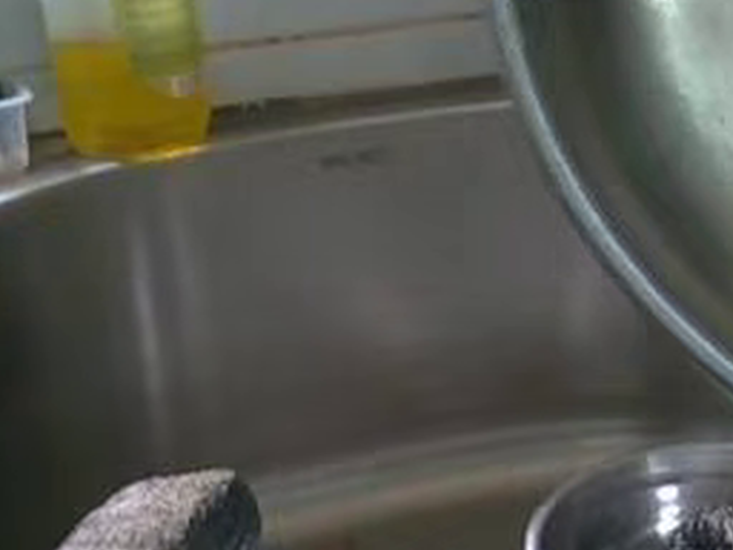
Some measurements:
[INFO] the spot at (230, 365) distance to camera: 584 mm
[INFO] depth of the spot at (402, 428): 625 mm
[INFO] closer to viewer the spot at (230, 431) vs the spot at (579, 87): The spot at (579, 87)
